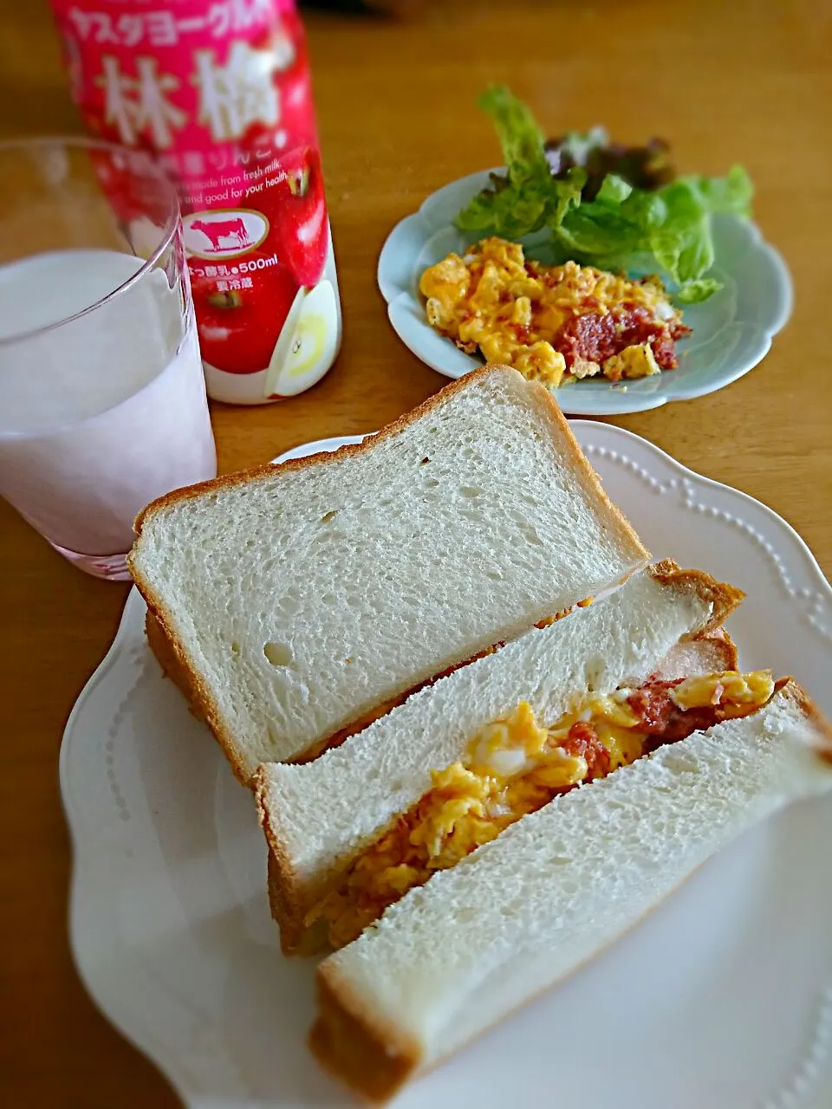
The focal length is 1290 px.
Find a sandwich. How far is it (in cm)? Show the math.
Pixel: (373, 566)
Edge pixels: (159, 658), (590, 468)
Size in the image = sqrt((590 - 159)^2 + (658 - 468)^2) = 471 px
Physical size: about 12.8 cm
Distance = focal length * physical size / size in the image = 1290 * 12.8 / 471 = 35.1 cm
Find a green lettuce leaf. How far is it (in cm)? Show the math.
Pixel: (609, 210)
Edge pixels: (491, 175), (711, 242)
Size in the image = sqrt((711 - 491)^2 + (242 - 175)^2) = 230 px
Physical size: about 8.0 cm
Distance = focal length * physical size / size in the image = 1290 * 8.0 / 230 = 44.9 cm
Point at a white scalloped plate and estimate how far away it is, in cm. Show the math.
Pixel: (701, 353)
Edge pixels: (379, 276), (777, 329)
Size in the image = sqrt((777 - 379)^2 + (329 - 276)^2) = 402 px
Physical size: about 13.8 cm
Distance = focal length * physical size / size in the image = 1290 * 13.8 / 402 = 44.3 cm
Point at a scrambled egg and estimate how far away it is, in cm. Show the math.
Pixel: (510, 787)
Edge pixels: (306, 917), (765, 671)
Size in the image = sqrt((765 - 306)^2 + (917 - 671)^2) = 521 px
Physical size: about 12.5 cm
Distance = focal length * physical size / size in the image = 1290 * 12.5 / 521 = 31.0 cm
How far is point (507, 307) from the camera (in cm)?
42.8
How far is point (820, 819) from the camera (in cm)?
32.1
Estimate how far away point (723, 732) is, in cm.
32.2
